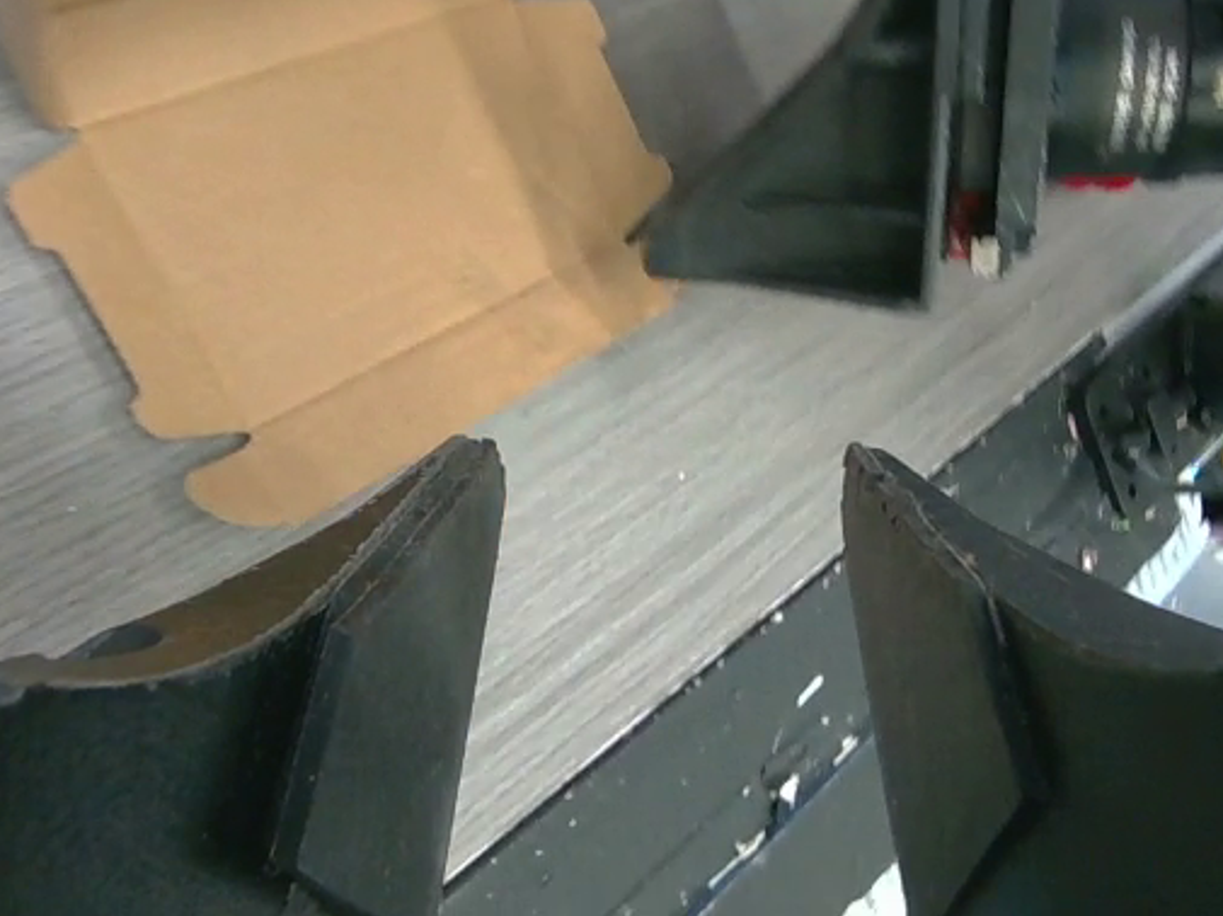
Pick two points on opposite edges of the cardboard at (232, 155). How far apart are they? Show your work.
Physical span ≈ 16.4 cm
Endpoints: (12, 186), (622, 101)
Span in the image = sqrt((622 - 12)^2 + (186 - 101)^2) = 616 px
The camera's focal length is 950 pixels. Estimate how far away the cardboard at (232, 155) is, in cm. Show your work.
Depth = focal length * physical span / span in the image = 950 * 16.4 / 616 = 25.3 cm
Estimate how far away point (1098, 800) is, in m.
0.061
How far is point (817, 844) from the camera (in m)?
0.323
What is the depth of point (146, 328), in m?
0.223
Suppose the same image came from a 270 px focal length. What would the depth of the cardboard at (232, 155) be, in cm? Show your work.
Depth = focal length * physical span / span in the image = 270 * 16.4 / 616 = 7.2 cm
